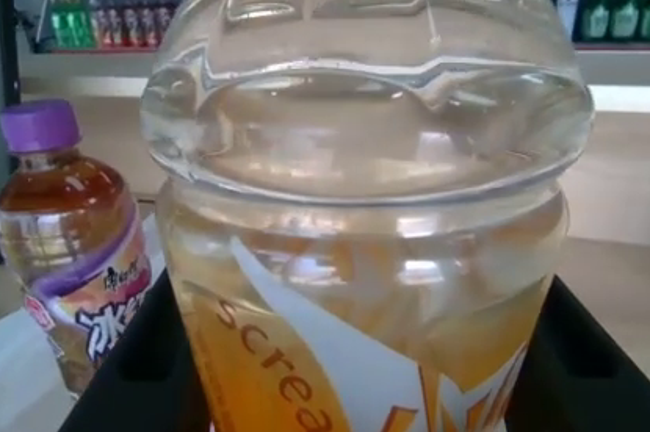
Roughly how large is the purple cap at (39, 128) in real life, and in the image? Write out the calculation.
Physical size: about 2.1 cm
Edge pixels: (36, 100), (43, 150)
Apparent size = sqrt((43 - 36)^2 + (150 - 100)^2) = 50 px
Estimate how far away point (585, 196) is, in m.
0.458
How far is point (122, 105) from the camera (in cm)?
57.2
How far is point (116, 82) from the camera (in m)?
0.478
